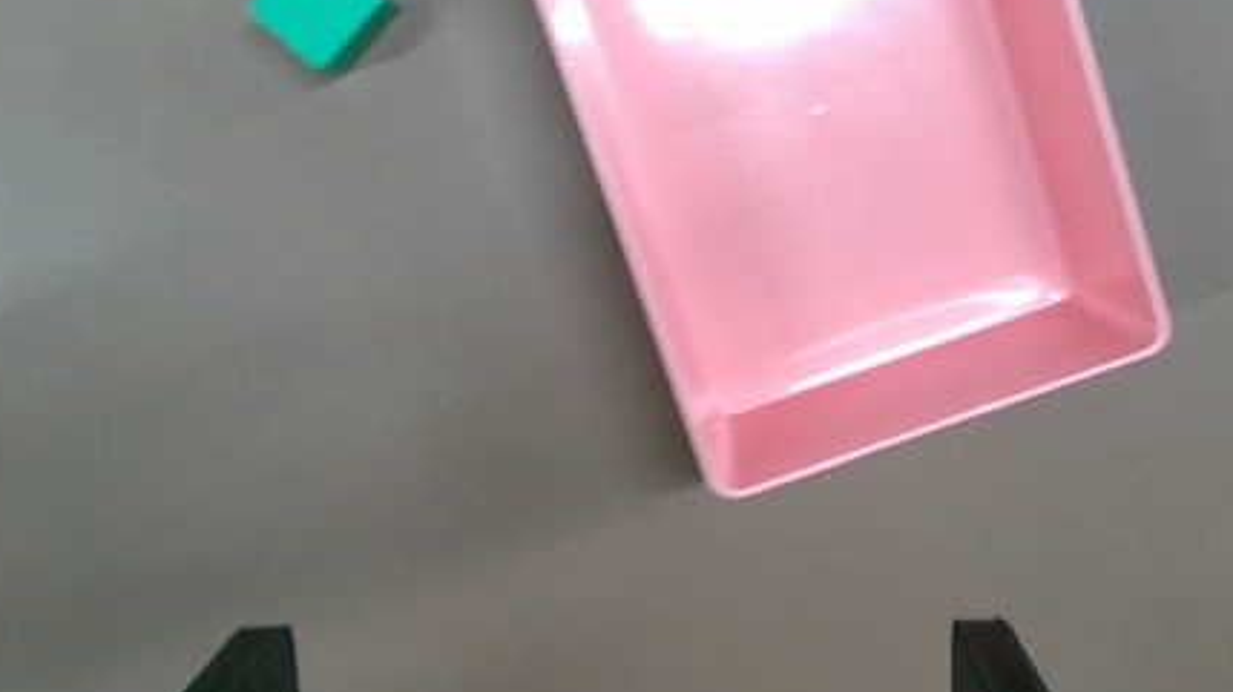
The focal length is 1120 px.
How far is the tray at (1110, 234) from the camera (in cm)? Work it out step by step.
True size: about 25.9 cm
Opposite edges: (605, 190), (1082, 28)
Size in the image = sqrt((1082 - 605)^2 + (190 - 28)^2) = 504 px
Depth = focal length * true size / size in the image = 1120 * 25.9 / 504 = 57.6 cm
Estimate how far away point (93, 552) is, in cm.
64.6
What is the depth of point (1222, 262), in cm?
65.2
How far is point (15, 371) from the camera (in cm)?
62.9
